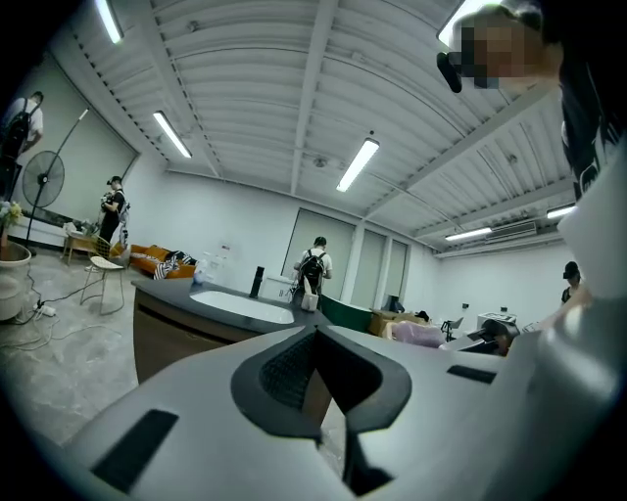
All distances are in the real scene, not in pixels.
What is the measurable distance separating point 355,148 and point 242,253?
3110 millimetres

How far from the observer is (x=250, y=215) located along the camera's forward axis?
3.380 m

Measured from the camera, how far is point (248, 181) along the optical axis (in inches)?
129.91

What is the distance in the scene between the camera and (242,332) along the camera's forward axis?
417mm

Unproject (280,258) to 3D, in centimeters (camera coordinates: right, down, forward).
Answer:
(-77.3, 17.0, 344.5)

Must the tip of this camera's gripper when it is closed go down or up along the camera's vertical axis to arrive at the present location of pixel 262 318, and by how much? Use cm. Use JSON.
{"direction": "down", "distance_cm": 21.6}

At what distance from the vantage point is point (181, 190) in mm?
2994

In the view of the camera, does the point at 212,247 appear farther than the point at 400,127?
Yes

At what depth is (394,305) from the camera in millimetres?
3729

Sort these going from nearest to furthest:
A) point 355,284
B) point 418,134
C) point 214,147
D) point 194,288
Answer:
1. point 194,288
2. point 418,134
3. point 214,147
4. point 355,284

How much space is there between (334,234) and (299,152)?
7.232 feet

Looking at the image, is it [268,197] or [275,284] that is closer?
[275,284]

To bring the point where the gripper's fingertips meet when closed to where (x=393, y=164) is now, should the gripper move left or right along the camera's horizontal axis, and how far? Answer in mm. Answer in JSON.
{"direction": "right", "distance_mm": 1319}

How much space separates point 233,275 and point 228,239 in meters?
0.861

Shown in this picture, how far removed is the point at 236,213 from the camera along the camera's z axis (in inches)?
130.23

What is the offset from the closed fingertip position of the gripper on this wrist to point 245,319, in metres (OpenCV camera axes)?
(-0.260, 0.199, 0.381)

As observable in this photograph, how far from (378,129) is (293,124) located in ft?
3.994

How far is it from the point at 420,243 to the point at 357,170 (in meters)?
3.667

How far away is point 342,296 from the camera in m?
3.619

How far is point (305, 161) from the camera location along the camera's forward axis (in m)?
2.557

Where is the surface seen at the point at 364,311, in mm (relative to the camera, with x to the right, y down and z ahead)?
(1137, 1325, 3016)

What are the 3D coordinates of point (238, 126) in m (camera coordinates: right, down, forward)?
(-1.249, -2.099, 1.867)

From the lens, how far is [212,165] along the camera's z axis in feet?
8.937

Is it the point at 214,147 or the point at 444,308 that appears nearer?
the point at 214,147

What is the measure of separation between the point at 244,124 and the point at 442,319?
6711mm

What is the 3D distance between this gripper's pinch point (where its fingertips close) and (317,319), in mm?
653

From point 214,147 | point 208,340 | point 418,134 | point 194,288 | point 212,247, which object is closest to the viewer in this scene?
point 208,340
